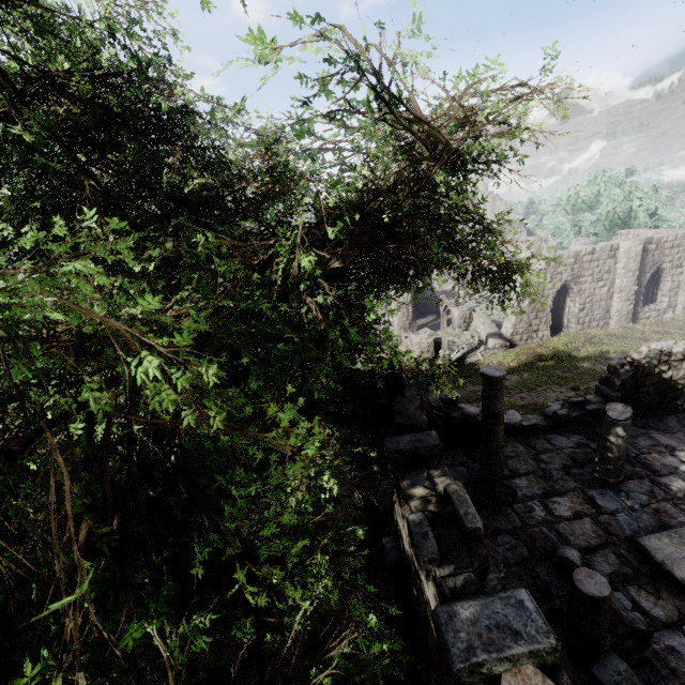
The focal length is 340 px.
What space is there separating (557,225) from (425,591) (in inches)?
2044

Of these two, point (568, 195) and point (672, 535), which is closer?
point (672, 535)

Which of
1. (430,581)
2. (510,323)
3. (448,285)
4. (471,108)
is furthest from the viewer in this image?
(448,285)

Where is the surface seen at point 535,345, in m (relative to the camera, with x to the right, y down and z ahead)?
(13.06, 0.18, 23.16)

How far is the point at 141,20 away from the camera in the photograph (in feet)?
15.4

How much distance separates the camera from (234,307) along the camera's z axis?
2498 millimetres

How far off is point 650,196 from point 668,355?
94.5ft

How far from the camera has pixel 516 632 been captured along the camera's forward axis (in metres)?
2.59

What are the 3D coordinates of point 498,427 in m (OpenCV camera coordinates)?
(3.94, 2.15, 8.66)

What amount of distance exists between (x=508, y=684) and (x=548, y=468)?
964 centimetres

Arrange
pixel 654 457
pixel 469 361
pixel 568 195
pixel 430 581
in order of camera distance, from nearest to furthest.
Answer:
pixel 430 581
pixel 654 457
pixel 469 361
pixel 568 195

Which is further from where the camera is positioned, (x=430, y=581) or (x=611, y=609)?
(x=611, y=609)

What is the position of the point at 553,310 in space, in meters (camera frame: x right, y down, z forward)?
(15.61, -2.33, 25.30)

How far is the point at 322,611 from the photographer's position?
371cm

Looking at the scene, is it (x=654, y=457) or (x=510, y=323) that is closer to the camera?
(x=654, y=457)

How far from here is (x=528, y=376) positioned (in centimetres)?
1950

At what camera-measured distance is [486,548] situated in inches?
139

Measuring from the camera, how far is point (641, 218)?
31750 mm

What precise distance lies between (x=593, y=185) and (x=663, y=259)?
80.8 feet

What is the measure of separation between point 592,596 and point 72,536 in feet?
25.5

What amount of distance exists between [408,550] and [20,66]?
260 inches

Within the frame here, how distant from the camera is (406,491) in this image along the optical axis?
440cm

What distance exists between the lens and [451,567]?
3387 mm
